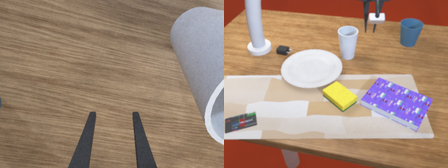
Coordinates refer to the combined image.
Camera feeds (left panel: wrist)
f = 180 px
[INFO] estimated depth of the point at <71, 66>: 197 millimeters
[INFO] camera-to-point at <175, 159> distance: 294 millimeters
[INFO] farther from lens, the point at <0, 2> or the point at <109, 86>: the point at <109, 86>
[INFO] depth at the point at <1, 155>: 286 millimeters
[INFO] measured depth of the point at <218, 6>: 161 millimeters
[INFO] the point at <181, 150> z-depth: 280 millimeters
